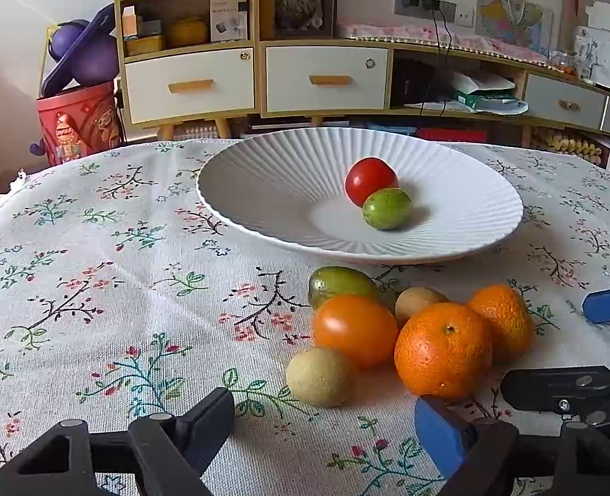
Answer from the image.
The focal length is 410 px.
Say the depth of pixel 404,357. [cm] 14.9 cm from the camera.
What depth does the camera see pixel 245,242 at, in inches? Maybe 9.9 in.
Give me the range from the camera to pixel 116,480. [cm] It's about 11.9 cm away.
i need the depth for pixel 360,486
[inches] About 4.8 in.
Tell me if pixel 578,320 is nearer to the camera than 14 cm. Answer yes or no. No.
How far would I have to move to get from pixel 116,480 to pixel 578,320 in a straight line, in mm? They're about 242 mm apart.
